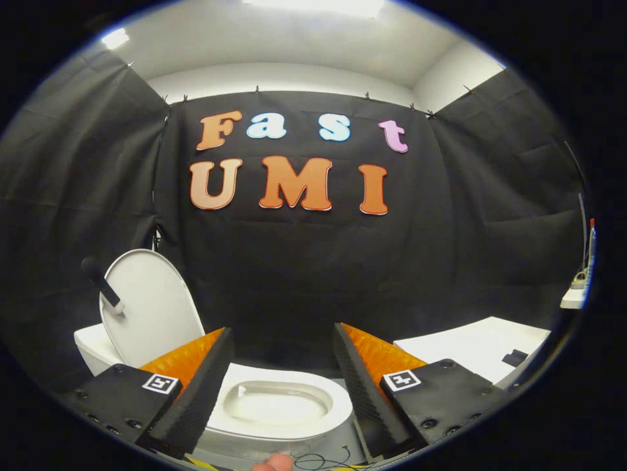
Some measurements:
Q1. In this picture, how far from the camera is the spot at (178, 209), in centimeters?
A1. 106 cm

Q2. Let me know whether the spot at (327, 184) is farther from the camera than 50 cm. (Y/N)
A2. Y

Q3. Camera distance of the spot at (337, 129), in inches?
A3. 42 in

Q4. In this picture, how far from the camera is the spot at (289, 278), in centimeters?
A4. 105 cm

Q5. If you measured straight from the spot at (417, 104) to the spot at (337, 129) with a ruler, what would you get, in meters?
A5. 0.77 m

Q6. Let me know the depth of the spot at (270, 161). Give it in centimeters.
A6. 105 cm

